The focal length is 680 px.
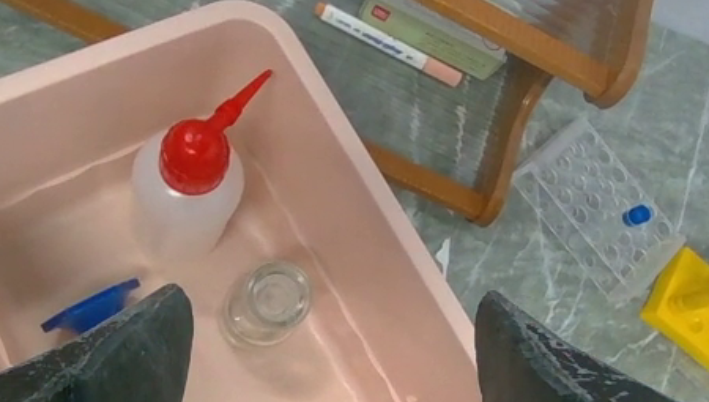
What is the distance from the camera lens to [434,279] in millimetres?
343

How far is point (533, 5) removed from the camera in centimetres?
41.6

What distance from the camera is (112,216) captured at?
0.439m

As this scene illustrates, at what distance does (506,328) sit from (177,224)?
27.6 cm

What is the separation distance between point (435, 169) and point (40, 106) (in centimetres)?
29.9

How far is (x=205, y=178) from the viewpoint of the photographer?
0.334 m

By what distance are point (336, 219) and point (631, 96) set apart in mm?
367

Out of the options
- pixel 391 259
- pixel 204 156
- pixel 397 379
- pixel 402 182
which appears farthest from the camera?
pixel 402 182

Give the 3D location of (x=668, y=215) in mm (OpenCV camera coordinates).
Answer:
(277, 13, 595)

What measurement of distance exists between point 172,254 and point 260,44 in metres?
0.143

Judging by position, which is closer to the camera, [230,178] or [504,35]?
[230,178]

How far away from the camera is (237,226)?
462 mm

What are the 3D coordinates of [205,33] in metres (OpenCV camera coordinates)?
(-0.075, -0.084, 0.346)

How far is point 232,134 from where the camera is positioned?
0.445 meters

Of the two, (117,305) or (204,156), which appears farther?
(117,305)

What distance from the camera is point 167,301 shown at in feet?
0.427

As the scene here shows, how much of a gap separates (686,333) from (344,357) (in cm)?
29.0

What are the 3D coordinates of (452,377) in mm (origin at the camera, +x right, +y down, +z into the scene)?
(53, 94, 361)

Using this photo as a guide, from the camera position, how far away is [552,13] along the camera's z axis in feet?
1.371

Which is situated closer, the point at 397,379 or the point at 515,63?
the point at 397,379

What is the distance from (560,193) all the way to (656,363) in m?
0.157

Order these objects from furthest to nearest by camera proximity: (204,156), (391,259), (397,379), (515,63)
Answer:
(515,63) > (397,379) > (391,259) > (204,156)

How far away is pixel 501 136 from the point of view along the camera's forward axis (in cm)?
52.8
